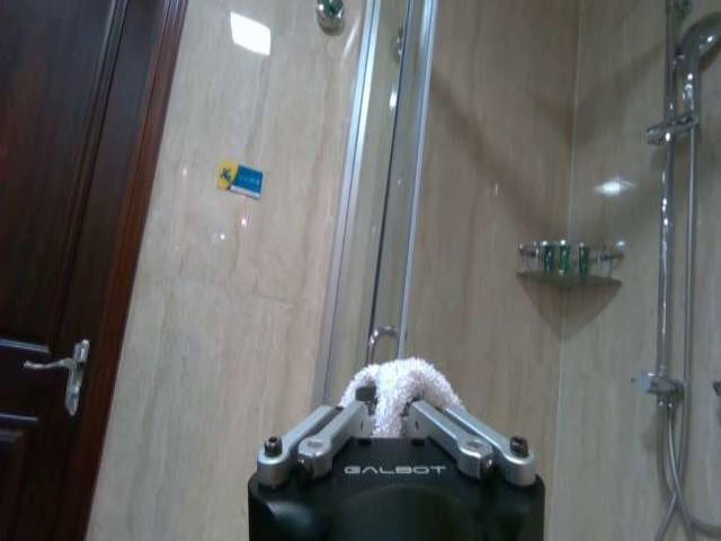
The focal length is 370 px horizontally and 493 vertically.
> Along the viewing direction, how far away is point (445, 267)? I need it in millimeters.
1168
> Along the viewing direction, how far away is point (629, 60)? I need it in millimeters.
1177
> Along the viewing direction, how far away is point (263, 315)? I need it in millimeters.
993
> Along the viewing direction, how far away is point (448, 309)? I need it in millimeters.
1159
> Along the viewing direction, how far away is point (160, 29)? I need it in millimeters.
982
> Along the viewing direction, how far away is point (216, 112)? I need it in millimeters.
1011
